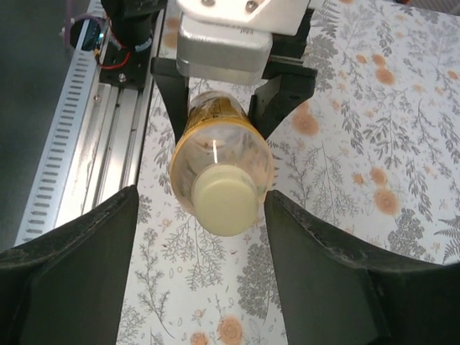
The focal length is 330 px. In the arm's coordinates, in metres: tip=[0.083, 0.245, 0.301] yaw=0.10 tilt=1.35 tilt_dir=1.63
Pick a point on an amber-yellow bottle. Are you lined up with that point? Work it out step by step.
Amber-yellow bottle: pixel (222, 161)
Where the gripper would land if lowered vertically: (200, 196)
Gap right in the image ≈ 0.012 m
Gap up in the image ≈ 0.021 m
Image right, in the arm's axes = (cos(yaw), sin(yaw)) = (cos(0.10), sin(0.10)) = (0.995, 0.100)
Image up, in the arm's axes = (-sin(yaw), cos(yaw)) = (-0.100, 0.995)
Move = gap right · image right + gap up · image up = 0.012 · (0.995, 0.100) + 0.021 · (-0.100, 0.995) = (0.010, 0.022) m
Target = tip + move = (0.083, 0.245) + (0.010, 0.022) = (0.093, 0.267) m
Distance to move = √(0.010² + 0.022²) = 0.024 m
Lined up (within 0.02 m)? 0.024 ≥ 0.02, so no
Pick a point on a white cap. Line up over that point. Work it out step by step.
White cap: pixel (224, 190)
Where the gripper would land if lowered vertically: (200, 196)
Gap right in the image ≈ 0.009 m
Gap up in the image ≈ 0.000 m
Image right, in the arm's axes = (cos(yaw), sin(yaw)) = (cos(0.10), sin(0.10)) = (0.995, 0.100)
Image up, in the arm's axes = (-sin(yaw), cos(yaw)) = (-0.100, 0.995)
Move = gap right · image right + gap up · image up = 0.009 · (0.995, 0.100) + 0.000 · (-0.100, 0.995) = (0.009, 0.001) m
Target = tip + move = (0.083, 0.245) + (0.009, 0.001) = (0.092, 0.246) m
Distance to move = √(0.009² + 0.001²) = 0.009 m
Lined up before the move (within 0.02 m)? 0.009 < 0.02, so yes
